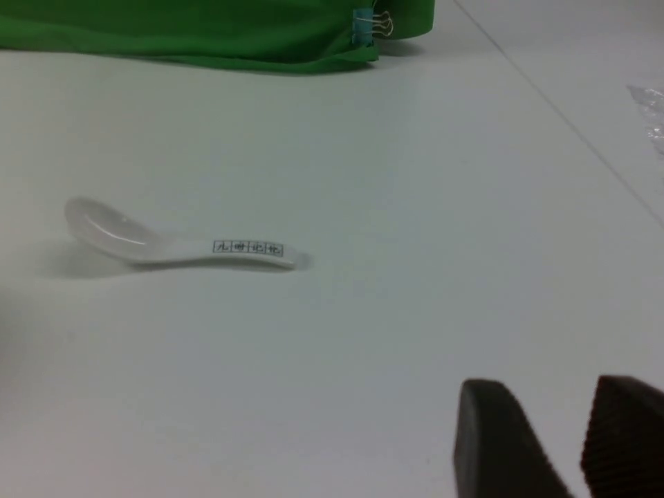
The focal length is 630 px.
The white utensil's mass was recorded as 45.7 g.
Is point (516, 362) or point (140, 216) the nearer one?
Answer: point (516, 362)
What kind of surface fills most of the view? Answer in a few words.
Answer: A plain white tabletop
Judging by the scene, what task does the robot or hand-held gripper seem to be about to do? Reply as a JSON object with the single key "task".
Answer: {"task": "pick up the spoon"}
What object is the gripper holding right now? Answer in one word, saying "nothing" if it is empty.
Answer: Nothing
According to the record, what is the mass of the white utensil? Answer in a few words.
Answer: 45.7 g
